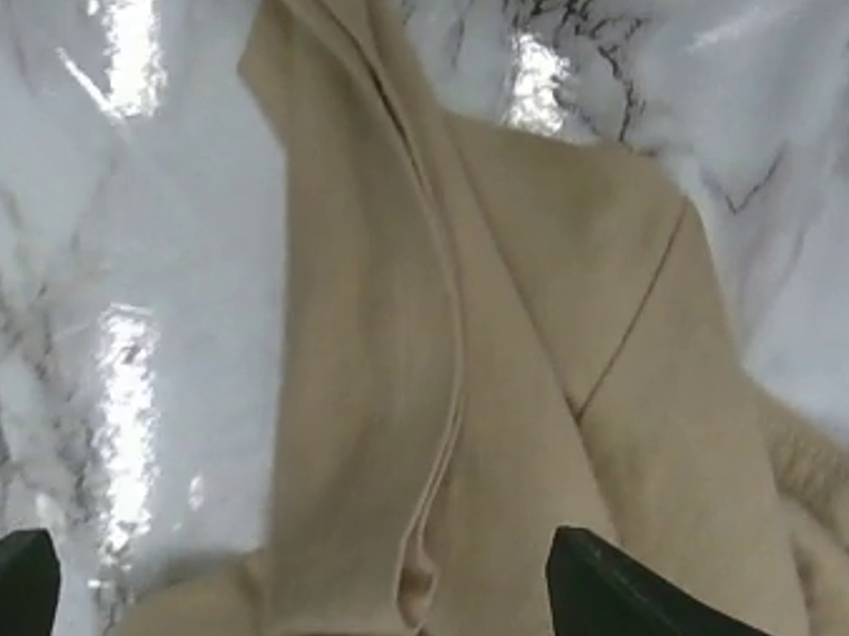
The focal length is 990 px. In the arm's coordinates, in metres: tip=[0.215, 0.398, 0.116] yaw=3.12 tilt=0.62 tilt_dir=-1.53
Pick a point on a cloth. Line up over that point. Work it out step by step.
Cloth: pixel (513, 365)
Going straight down, the gripper lands at: (328, 413)
Gap right in the picture ~ 0.043 m
Gap up in the picture ~ 0.012 m
Picture right, in the arm's axes = (cos(yaw), sin(yaw)) = (cos(3.12), sin(3.12)) = (-1.000, 0.022)
Picture up, in the arm's axes = (-sin(yaw), cos(yaw)) = (-0.022, -1.000)
Move = gap right * picture right + gap up * picture up = 0.043 * (-1.000, 0.022) + 0.012 * (-0.022, -1.000) = (-0.043, -0.011) m
Target = tip + move = (0.215, 0.398) + (-0.043, -0.011) = (0.172, 0.387) m
Length of the move = sqrt((-0.043)**2 + (-0.011)**2) = 0.044 m
Lined up before the move (within 0.02 m)? 0.044 >= 0.02, so no
